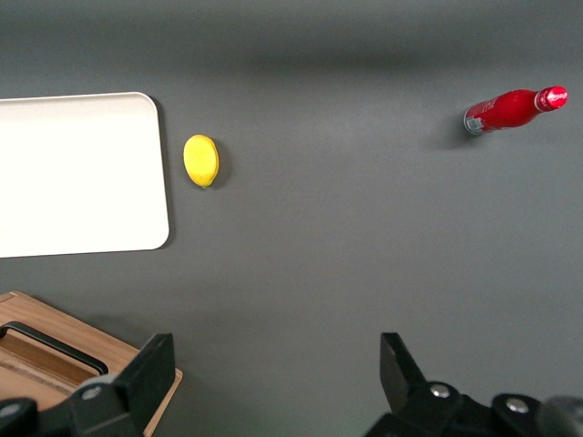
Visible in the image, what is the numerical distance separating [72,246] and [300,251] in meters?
0.409

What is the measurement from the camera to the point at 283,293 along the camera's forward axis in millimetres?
645

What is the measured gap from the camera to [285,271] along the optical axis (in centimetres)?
64.0

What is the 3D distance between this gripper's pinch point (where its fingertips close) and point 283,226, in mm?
477

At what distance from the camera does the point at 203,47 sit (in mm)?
591

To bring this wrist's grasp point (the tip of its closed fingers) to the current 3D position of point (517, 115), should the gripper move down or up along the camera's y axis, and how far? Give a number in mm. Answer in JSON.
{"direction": "up", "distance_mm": 198}

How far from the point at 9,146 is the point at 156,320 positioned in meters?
0.397

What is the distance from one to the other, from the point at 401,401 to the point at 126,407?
0.084 metres

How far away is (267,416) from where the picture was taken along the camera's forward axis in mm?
674

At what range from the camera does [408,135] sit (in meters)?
0.617

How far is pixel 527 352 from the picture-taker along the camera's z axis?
2.202 ft

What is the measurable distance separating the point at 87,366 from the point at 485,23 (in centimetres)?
86.3

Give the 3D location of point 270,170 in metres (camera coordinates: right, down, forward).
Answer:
(-0.045, -0.084, 0.618)

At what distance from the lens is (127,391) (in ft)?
0.347

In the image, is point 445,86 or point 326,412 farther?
point 326,412

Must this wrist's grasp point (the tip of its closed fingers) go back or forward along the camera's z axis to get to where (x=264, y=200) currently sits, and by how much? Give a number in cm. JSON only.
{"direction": "forward", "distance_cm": 47.0}

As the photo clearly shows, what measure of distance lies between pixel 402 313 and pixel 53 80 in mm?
741

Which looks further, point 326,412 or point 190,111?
point 326,412

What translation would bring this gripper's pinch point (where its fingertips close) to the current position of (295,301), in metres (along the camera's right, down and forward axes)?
(0.009, 0.100, 0.493)

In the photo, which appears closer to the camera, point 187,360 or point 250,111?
point 250,111

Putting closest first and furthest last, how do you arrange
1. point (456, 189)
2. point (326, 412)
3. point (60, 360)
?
point (60, 360)
point (456, 189)
point (326, 412)

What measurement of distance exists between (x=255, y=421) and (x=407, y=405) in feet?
2.247

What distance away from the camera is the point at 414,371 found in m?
0.108

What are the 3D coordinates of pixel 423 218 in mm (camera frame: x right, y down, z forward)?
(230, 0, 635)

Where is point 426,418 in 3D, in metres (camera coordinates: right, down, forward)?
(0.032, 0.049, 0.085)

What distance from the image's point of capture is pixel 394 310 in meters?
0.654

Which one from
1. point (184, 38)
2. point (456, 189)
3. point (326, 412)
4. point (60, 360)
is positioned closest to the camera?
point (60, 360)
